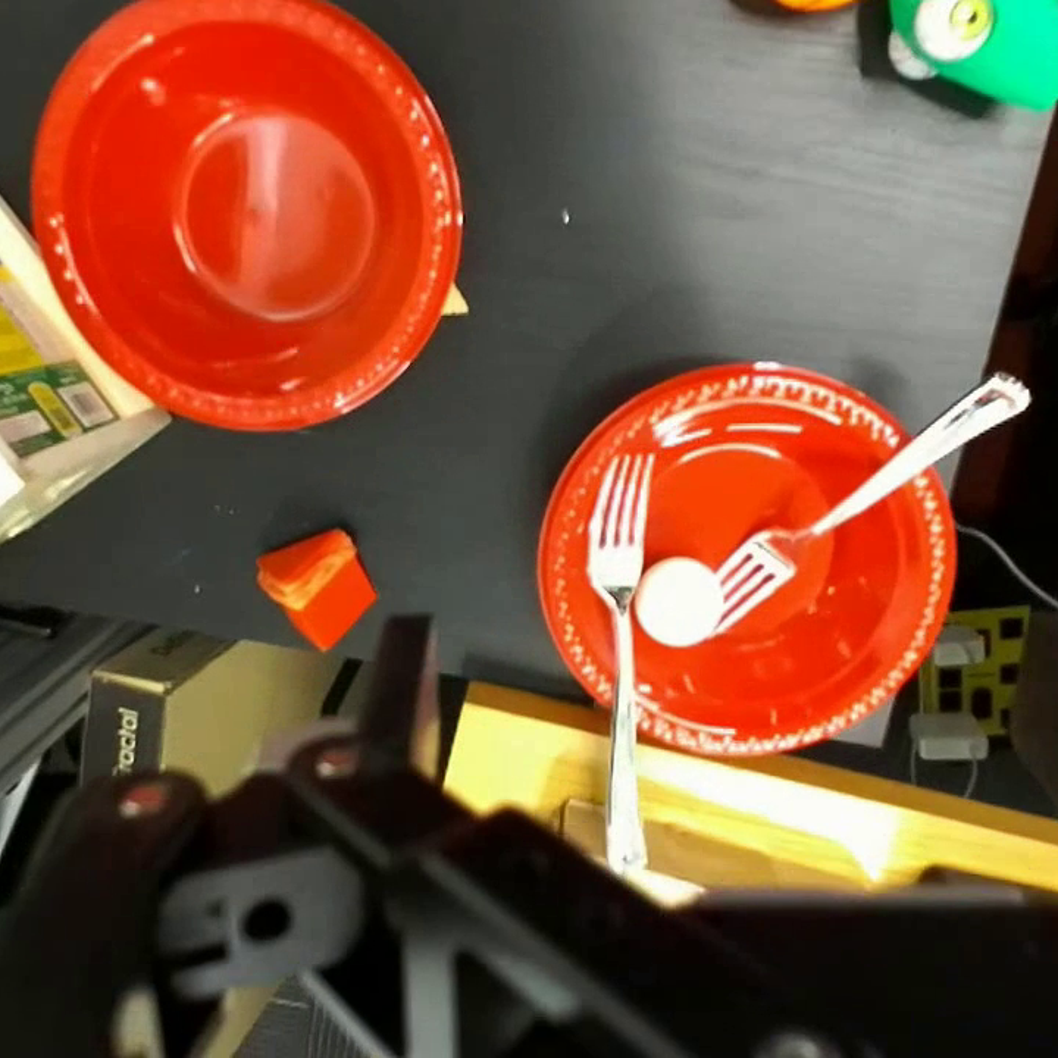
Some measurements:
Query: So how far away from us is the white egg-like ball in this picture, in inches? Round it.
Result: 19 in.
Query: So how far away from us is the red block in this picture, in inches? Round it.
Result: 19 in.
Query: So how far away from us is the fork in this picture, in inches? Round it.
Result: 18 in.
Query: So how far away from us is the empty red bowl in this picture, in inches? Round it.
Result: 19 in.
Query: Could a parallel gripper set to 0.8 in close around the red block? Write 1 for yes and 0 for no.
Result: 0
